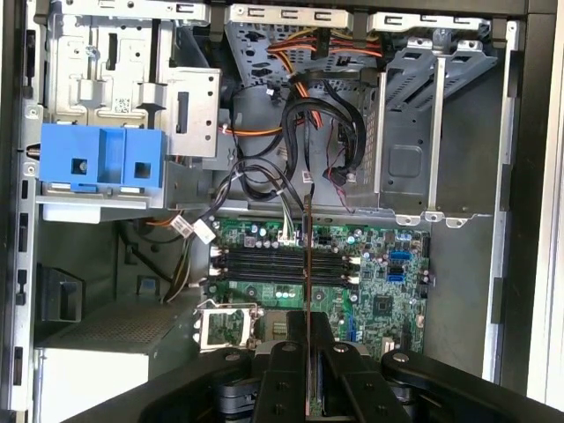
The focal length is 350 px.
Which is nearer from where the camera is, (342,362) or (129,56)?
(342,362)

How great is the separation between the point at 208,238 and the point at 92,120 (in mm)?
159

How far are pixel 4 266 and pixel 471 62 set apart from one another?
1.167ft

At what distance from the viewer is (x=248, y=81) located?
36.9 centimetres

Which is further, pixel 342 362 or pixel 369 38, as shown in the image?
pixel 369 38

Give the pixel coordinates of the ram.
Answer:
(307, 264)

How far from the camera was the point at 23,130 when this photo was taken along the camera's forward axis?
0.23 m

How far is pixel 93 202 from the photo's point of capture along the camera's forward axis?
23.5cm

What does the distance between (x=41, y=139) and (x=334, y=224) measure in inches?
10.91

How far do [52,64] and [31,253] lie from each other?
0.430 feet

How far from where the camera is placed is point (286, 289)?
0.39 metres

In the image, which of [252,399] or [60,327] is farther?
[60,327]

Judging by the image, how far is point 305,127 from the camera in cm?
37.6

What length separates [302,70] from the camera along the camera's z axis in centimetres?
32.9

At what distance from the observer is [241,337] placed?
1.258 feet

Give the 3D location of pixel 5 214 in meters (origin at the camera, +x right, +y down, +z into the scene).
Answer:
(-0.185, 0.000, 0.230)

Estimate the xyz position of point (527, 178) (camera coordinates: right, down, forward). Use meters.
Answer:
(0.161, -0.024, 0.226)

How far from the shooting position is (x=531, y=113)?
0.23m
